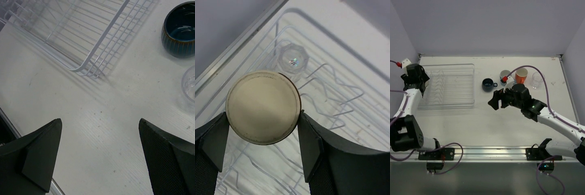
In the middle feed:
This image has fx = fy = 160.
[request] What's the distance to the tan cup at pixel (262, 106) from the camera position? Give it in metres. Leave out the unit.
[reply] 0.132
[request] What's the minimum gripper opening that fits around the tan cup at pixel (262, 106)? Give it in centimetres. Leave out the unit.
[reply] 6.3
